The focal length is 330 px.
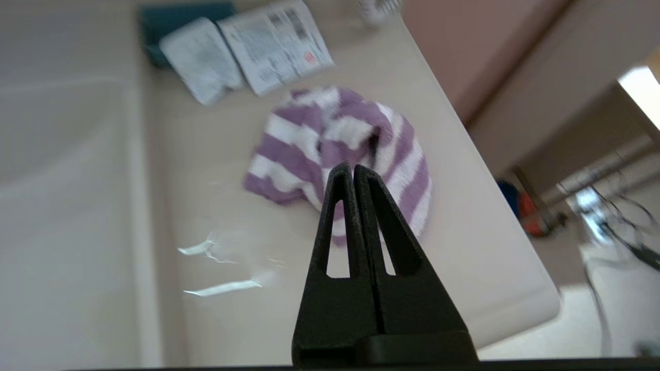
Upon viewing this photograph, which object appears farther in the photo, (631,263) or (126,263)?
(631,263)

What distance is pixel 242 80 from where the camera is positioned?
0.415 metres

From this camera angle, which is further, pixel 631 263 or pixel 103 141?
pixel 631 263

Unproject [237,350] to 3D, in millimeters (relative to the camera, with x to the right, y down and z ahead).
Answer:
(-86, 152, 305)

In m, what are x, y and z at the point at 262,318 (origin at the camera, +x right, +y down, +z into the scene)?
(-0.066, 0.127, 0.318)

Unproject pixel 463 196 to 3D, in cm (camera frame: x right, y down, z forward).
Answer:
(15.7, 1.2, 39.2)

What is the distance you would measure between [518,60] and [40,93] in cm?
81.6

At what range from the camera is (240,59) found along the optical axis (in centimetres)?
40.1

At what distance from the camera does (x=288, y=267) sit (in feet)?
1.116

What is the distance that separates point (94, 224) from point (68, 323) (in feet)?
0.326

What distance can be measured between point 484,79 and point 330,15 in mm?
472

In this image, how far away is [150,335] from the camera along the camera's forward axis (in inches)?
10.15

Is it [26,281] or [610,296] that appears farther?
[610,296]

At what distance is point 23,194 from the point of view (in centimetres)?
38.1

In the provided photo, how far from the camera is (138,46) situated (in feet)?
1.208

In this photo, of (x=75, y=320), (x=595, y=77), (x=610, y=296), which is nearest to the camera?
(x=75, y=320)

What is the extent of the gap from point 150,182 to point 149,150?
1.47 inches

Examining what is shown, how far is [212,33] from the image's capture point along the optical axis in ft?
1.277

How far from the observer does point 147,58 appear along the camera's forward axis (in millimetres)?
391

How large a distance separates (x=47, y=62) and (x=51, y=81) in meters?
0.029

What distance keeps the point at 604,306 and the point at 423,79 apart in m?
1.215

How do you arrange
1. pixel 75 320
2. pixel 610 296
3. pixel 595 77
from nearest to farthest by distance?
pixel 75 320, pixel 595 77, pixel 610 296

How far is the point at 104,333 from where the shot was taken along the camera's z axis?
0.315 m
